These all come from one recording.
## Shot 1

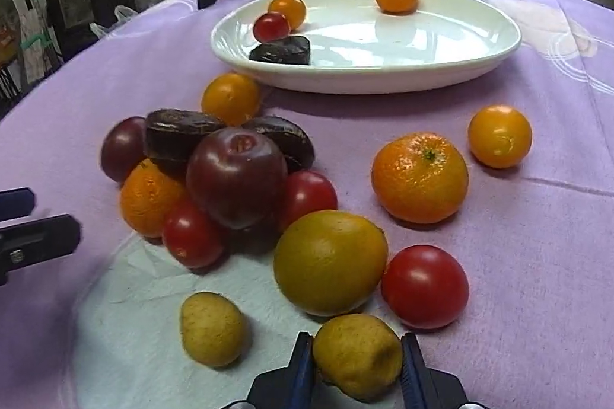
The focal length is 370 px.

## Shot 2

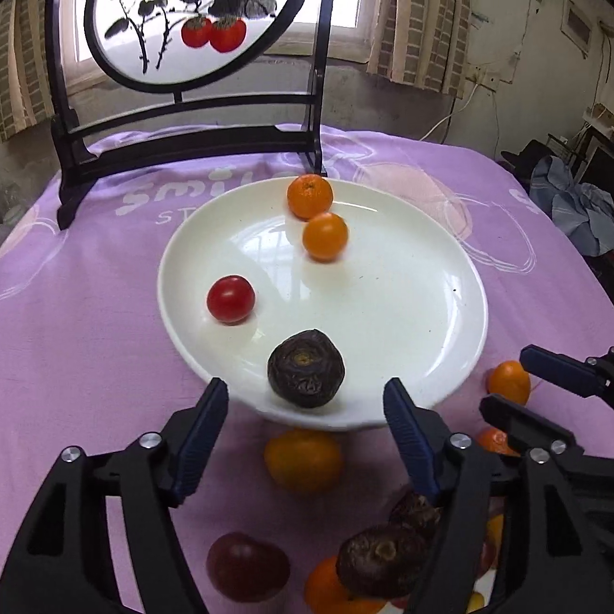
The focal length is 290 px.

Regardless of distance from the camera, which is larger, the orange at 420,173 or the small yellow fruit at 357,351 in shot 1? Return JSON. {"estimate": "orange"}
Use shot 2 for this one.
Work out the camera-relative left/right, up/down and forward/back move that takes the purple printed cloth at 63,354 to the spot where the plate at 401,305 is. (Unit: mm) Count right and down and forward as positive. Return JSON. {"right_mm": 270, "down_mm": -39, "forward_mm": 55}
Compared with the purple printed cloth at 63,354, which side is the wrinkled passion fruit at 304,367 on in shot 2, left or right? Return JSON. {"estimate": "right"}
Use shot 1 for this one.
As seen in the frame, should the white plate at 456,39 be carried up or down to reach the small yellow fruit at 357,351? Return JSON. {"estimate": "down"}
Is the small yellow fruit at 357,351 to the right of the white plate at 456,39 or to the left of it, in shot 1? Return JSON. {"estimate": "left"}
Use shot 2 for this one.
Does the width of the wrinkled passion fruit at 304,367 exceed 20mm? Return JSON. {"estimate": true}
